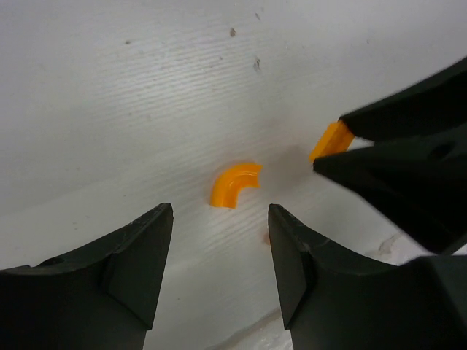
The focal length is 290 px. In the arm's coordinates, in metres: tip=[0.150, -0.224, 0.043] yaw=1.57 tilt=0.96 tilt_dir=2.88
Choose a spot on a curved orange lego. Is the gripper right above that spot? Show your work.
Curved orange lego: at (238, 176)
Going straight down, the gripper lands at: (203, 205)
Gap right in the picture ≈ 0.024 m
Gap up in the picture ≈ 0.019 m
Picture right, in the arm's axes = (cos(yaw), sin(yaw)) = (cos(1.57), sin(1.57)) = (0.001, 1.000)
Picture up, in the arm's axes = (-sin(yaw), cos(yaw)) = (-1.000, 0.001)
Move = gap right × picture right + gap up × picture up = 0.024 × (0.001, 1.000) + 0.019 × (-1.000, 0.001) = (-0.019, 0.024) m
New position = tip + move = (0.150, -0.224) + (-0.019, 0.024) = (0.131, -0.200) m
Distance to move = √((-0.019)² + 0.024²) = 0.031 m
Lined up (within 0.02 m)? 0.031 ≥ 0.02, so no
